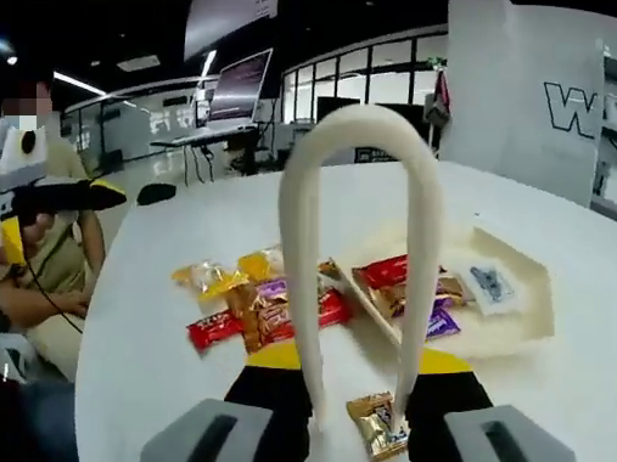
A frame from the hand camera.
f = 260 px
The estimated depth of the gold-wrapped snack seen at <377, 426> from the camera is 11 cm.
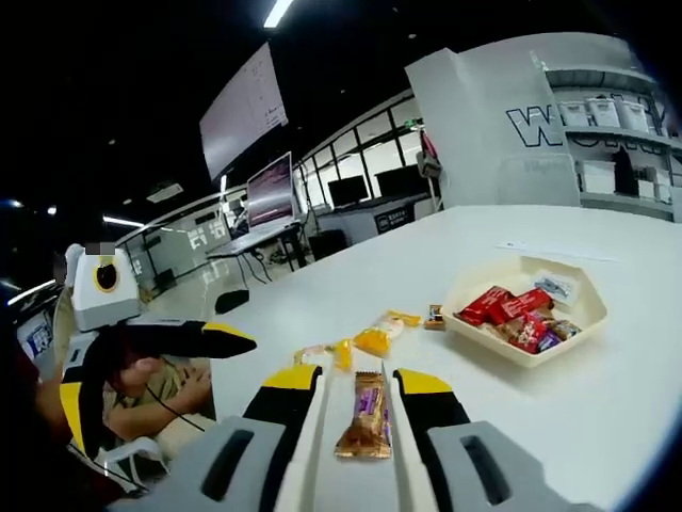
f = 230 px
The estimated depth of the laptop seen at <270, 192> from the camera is 77 cm.
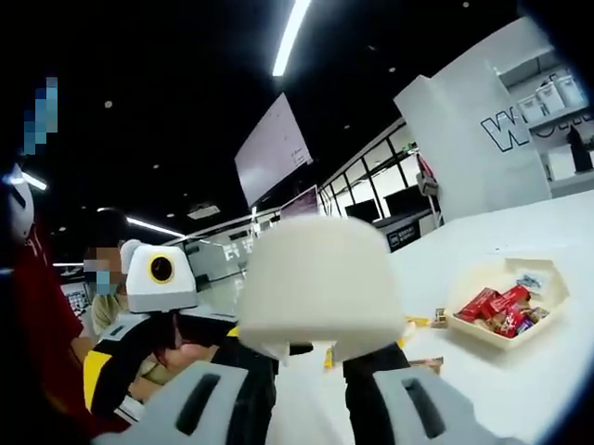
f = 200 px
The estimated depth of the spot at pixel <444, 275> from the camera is 37 cm.
